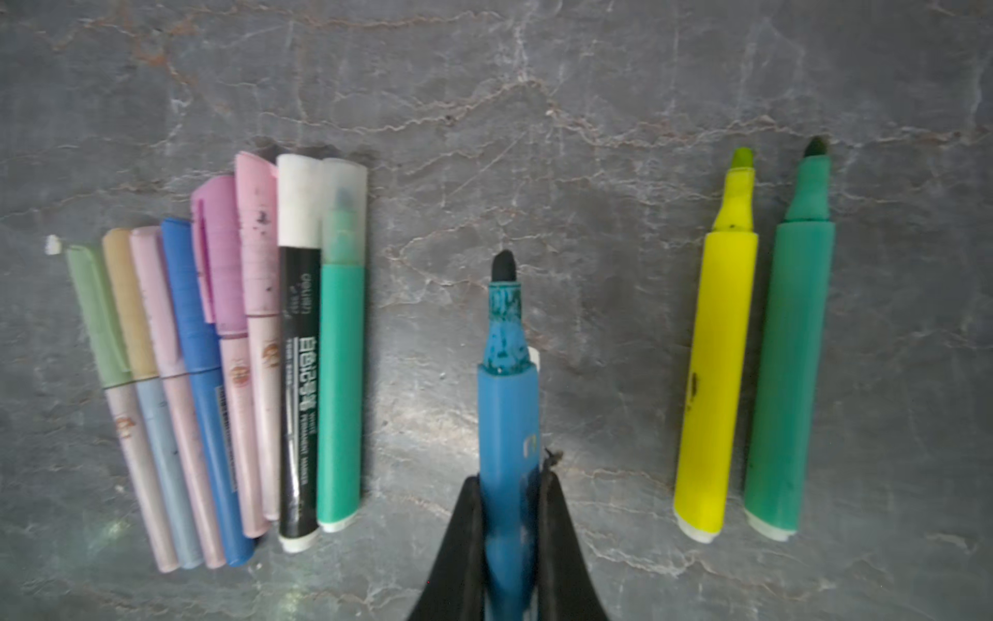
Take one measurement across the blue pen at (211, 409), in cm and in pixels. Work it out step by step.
True size: about 13.6 cm
Opposite edges: (175, 219), (242, 564)
Size in the image = sqrt((242 - 175)^2 + (564 - 219)^2) = 351 px
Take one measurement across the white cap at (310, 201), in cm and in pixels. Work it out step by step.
True size: about 1.9 cm
Opposite edges: (277, 200), (329, 202)
Size in the image = sqrt((329 - 277)^2 + (202 - 200)^2) = 52 px
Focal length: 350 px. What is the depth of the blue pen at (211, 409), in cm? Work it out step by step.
Distance = focal length * true size / size in the image = 350 * 13.6 / 351 = 13.6 cm
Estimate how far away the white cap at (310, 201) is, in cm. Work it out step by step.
Distance = focal length * true size / size in the image = 350 * 1.9 / 52 = 12.8 cm
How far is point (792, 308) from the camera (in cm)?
11.1
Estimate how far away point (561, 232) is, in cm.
13.0
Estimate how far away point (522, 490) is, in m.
0.077
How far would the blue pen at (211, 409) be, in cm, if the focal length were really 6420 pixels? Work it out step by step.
Distance = focal length * true size / size in the image = 6420 * 13.6 / 351 = 248.8 cm
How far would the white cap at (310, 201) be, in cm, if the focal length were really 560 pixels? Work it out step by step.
Distance = focal length * true size / size in the image = 560 * 1.9 / 52 = 20.5 cm
